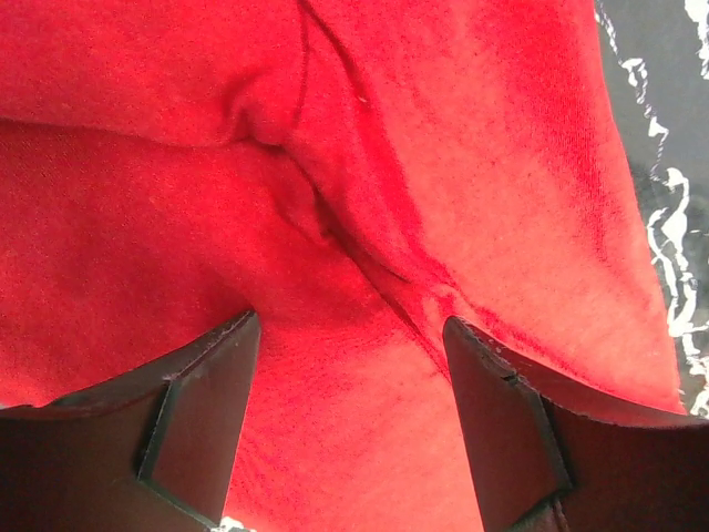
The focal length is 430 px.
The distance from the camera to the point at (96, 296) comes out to 13cm.
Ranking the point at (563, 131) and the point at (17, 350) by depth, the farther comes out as the point at (563, 131).
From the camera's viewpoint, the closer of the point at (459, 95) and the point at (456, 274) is the point at (459, 95).
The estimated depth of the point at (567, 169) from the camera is 18cm.
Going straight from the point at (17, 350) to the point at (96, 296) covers 3cm.
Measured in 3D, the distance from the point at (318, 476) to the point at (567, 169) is 17cm.
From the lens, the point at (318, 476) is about 19cm away.
